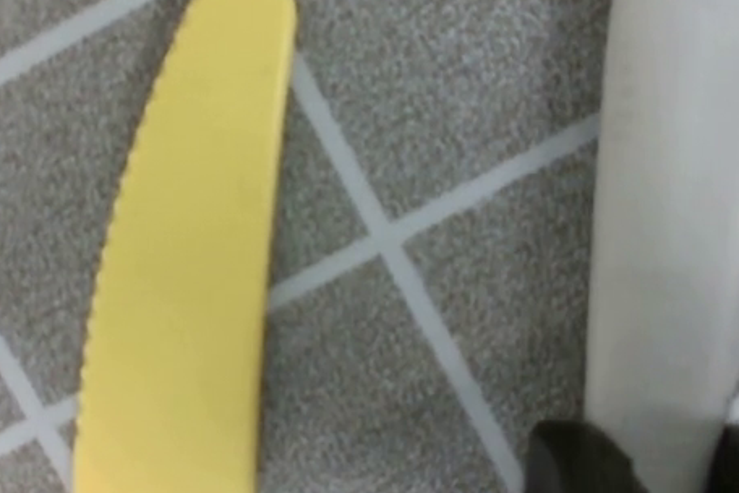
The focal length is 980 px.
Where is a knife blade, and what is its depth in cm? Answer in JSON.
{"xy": [182, 338], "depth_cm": 12.0}
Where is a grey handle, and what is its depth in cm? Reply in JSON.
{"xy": [699, 174], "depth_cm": 10.5}
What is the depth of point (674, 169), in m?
0.106
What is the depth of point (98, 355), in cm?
12.2
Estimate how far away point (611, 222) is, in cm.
11.0
